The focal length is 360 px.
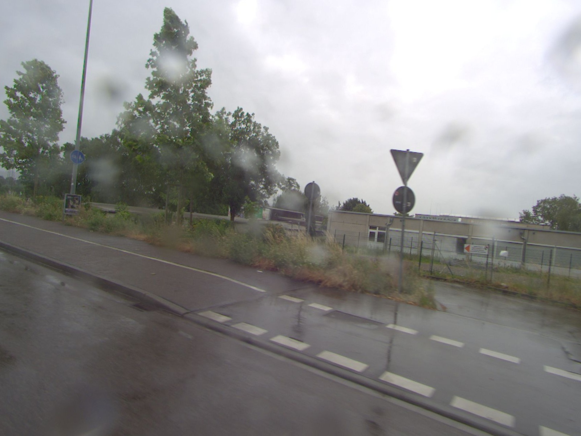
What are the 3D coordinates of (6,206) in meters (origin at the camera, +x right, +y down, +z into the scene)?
(-15.30, -0.57, 19.66)

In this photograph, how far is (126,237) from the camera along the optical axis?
13.1 meters

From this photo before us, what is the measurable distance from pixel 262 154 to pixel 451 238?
2432 centimetres

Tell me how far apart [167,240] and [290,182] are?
1382 inches

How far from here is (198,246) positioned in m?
10.7

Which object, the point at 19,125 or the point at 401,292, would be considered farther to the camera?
the point at 19,125

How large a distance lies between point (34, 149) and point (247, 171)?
23527mm

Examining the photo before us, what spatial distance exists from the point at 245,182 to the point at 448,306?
133 ft

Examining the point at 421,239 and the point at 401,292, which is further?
the point at 421,239

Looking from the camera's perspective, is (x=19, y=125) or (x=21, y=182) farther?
(x=21, y=182)

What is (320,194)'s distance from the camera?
12.9 meters

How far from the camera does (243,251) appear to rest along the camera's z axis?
9960 mm

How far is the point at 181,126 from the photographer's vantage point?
13916 millimetres

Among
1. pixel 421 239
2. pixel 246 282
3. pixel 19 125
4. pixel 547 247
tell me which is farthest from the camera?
pixel 421 239

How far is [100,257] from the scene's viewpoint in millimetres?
8608

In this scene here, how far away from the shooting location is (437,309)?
7.36 meters

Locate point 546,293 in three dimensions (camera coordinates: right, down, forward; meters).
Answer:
(8.85, 2.50, 12.15)

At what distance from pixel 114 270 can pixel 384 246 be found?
36.0 meters

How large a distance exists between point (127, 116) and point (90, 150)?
57.7 meters

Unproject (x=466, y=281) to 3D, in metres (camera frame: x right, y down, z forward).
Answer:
(7.40, 2.56, 14.85)

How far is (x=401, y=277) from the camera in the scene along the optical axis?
793 cm

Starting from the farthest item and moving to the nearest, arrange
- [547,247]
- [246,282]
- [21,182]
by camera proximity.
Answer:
1. [21,182]
2. [547,247]
3. [246,282]

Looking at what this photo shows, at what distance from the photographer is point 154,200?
73.1 meters
